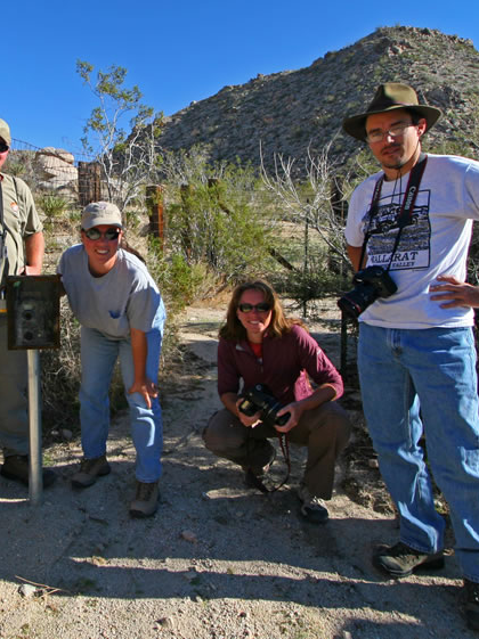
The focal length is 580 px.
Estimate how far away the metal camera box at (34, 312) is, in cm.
279.9
